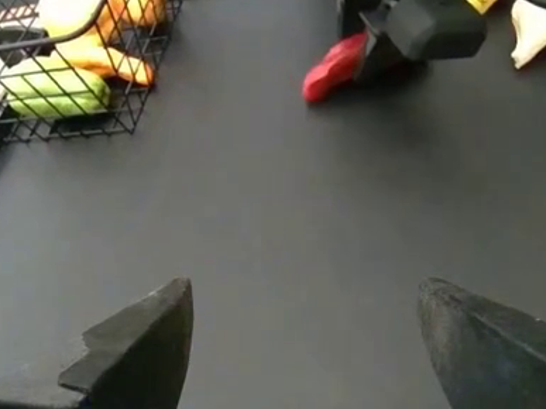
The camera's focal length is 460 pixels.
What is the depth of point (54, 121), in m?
0.485
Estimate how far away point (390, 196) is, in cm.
33.3
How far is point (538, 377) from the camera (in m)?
0.066
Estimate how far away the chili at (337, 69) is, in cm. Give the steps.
True size ≈ 3.0 cm
Opposite edges: (324, 56), (349, 81)
Apparent size = sqrt((349 - 324)^2 + (81 - 56)^2) = 35 px
Distance = focal length * true size / apparent size = 460 * 3.0 / 35 = 39.4 cm
